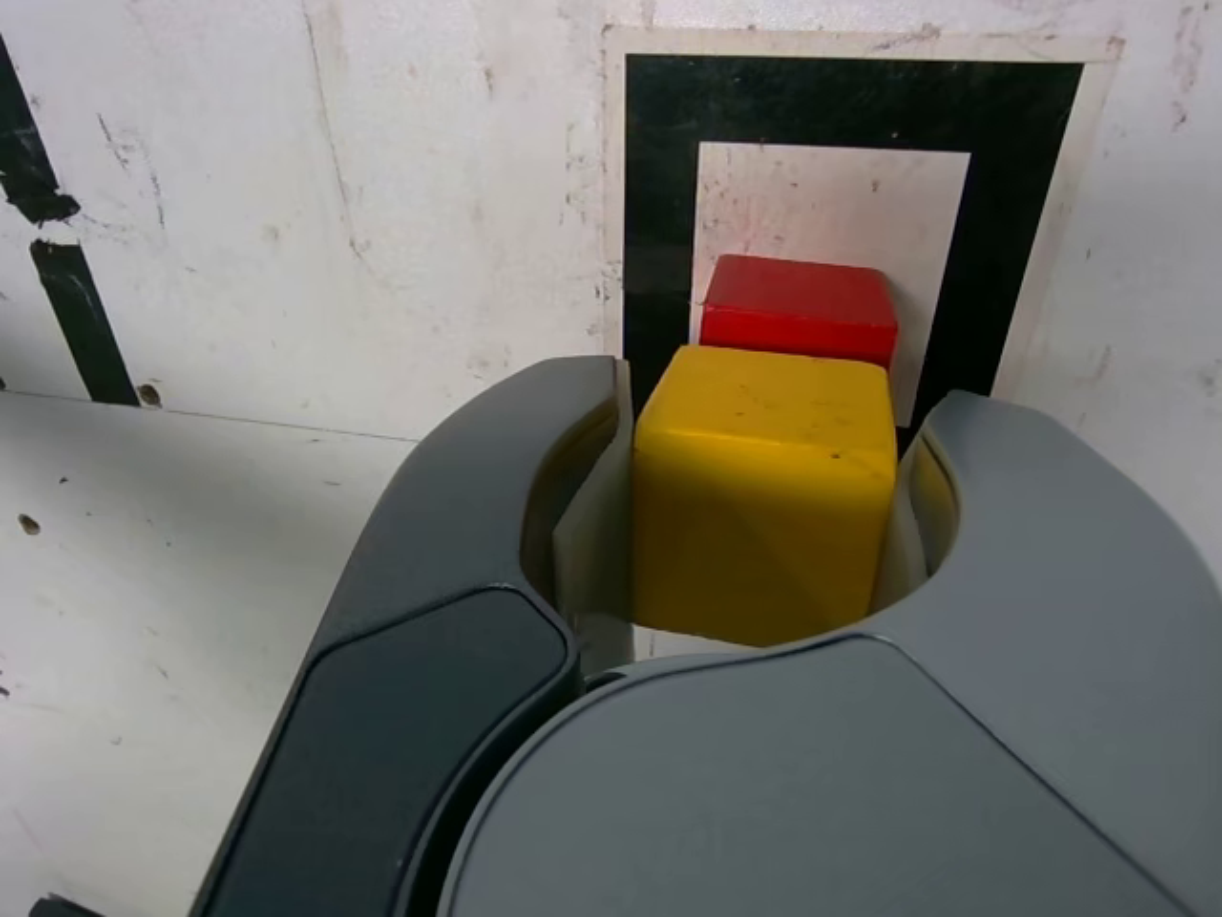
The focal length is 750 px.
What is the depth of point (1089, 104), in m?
0.156
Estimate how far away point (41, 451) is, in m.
0.283
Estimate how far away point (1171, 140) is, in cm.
15.6
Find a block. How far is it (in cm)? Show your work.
Pixel: (766, 304)
Edge pixels: (706, 296), (896, 321)
Size in pixels = sqrt((896 - 706)^2 + (321 - 296)^2) = 192 px
Actual size: about 3.8 cm
Depth = focal length * actual size / size in pixels = 750 * 3.8 / 192 = 14.8 cm
